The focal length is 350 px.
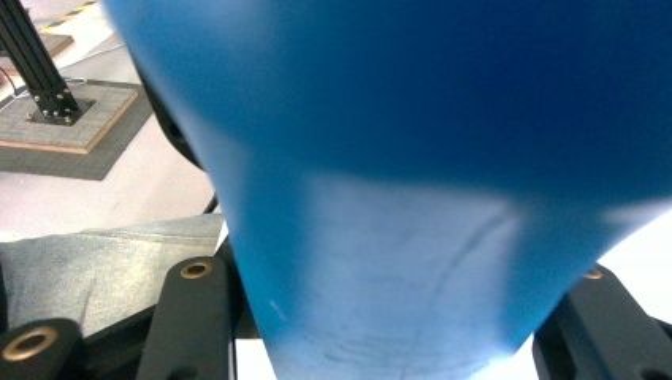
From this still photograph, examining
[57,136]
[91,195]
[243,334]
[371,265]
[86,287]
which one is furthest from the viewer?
[57,136]

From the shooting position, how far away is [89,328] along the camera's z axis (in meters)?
0.318

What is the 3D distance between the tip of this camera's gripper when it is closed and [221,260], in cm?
4.9

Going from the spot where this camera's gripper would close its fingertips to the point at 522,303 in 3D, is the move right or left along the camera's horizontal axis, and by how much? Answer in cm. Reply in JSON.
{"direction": "right", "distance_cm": 2.6}

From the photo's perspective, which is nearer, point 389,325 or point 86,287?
point 389,325

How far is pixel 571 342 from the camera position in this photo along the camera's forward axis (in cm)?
6.2

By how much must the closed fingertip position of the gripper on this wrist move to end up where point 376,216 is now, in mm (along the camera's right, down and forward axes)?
(-3, -3, -63)

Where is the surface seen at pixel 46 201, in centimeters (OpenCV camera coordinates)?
(-87.2, 3.8, 103.3)

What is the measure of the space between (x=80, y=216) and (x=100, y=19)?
132.3 centimetres

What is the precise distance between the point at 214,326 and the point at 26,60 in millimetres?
1419

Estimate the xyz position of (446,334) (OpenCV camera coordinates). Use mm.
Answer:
(21, 28, 66)

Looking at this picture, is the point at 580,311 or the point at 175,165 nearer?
the point at 580,311

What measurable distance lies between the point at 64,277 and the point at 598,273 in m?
0.411

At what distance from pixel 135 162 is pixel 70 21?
45.15 inches

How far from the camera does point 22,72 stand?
1067mm

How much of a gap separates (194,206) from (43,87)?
64.3cm

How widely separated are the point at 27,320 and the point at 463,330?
391 mm

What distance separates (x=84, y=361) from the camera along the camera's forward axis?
0.201ft

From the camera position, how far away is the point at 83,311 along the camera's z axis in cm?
32.0

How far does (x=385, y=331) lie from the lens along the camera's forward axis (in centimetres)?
6.5

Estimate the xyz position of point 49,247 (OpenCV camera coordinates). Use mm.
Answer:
(-290, 59, 347)

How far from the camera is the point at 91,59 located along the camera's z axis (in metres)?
1.532

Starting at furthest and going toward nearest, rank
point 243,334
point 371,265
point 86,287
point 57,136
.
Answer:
point 57,136 > point 86,287 > point 243,334 > point 371,265

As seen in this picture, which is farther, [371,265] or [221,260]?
[221,260]

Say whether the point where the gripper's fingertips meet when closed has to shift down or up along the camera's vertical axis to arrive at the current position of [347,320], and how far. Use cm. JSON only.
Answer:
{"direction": "down", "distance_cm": 1.8}

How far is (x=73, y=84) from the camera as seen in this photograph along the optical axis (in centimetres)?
137.6

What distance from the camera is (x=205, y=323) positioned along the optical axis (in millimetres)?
62
